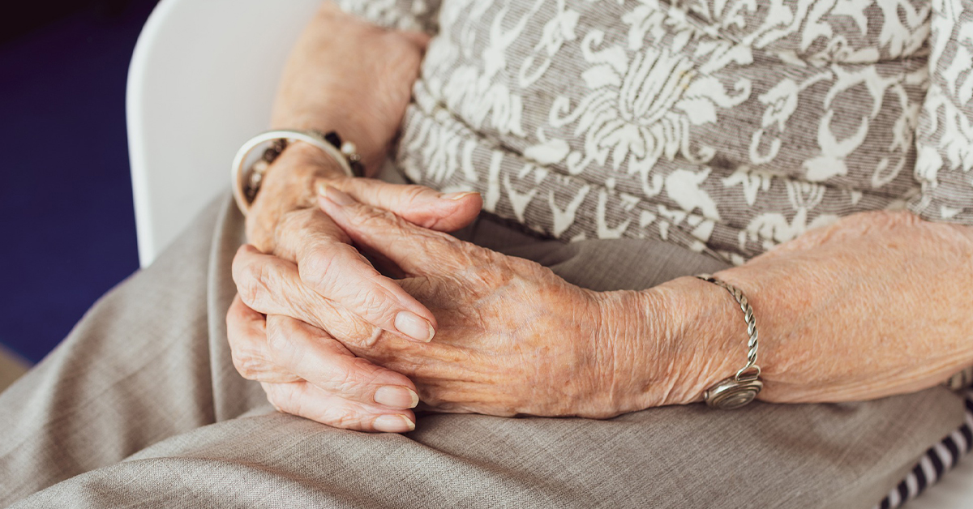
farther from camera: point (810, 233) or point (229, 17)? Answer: point (229, 17)
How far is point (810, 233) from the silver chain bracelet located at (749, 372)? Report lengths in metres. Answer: 0.080 m
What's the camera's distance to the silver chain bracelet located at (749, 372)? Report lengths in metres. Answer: 0.417 m
